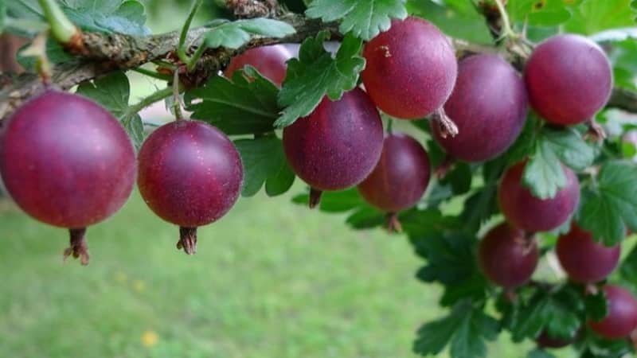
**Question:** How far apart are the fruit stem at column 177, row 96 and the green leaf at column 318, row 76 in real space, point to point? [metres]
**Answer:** 0.03

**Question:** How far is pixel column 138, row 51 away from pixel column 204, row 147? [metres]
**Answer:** 0.02

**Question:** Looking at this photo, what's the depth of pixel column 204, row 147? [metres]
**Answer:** 0.19

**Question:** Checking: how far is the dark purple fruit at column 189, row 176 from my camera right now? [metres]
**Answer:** 0.19

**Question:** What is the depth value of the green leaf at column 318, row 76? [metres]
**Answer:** 0.21

